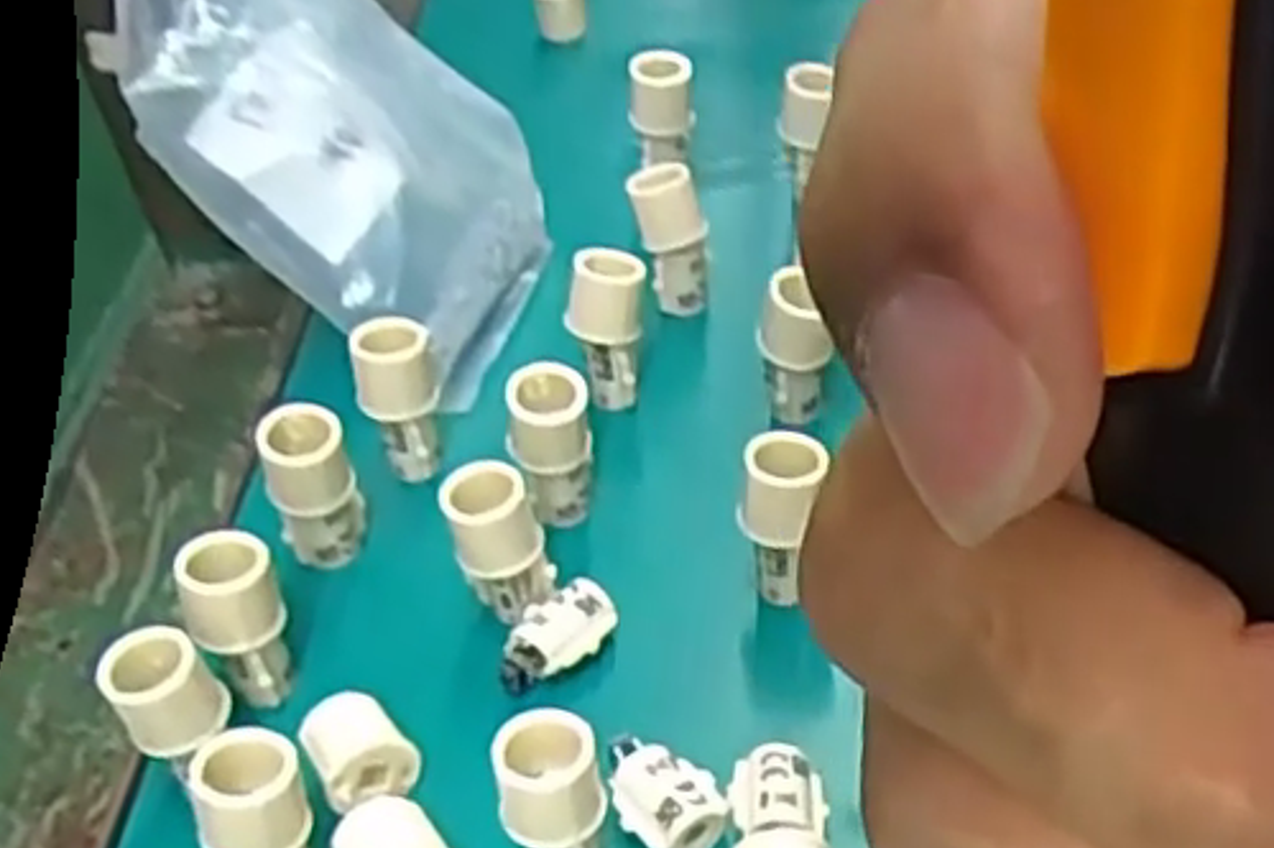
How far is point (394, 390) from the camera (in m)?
0.370
